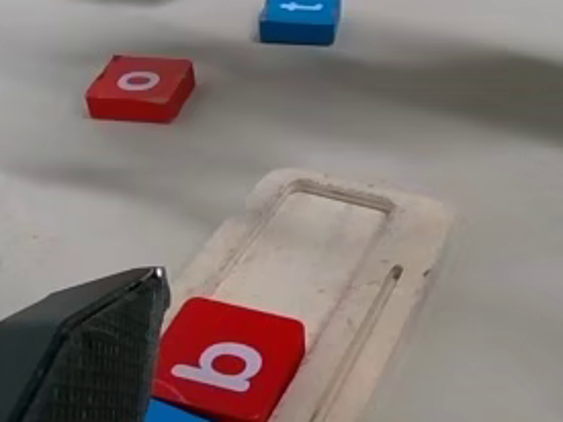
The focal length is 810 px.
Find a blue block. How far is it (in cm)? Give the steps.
Pixel: (299, 13)
Edge pixels: (258, 15), (338, 20)
Apparent size = √((338 − 258)² + (20 − 15)²) = 80 px
Real size ≈ 3.3 cm
Depth = focal length × real size ÷ apparent size = 810 × 3.3 ÷ 80 = 33.4 cm
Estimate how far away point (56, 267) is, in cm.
21.9
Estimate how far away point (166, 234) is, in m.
0.23
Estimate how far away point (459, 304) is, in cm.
21.3
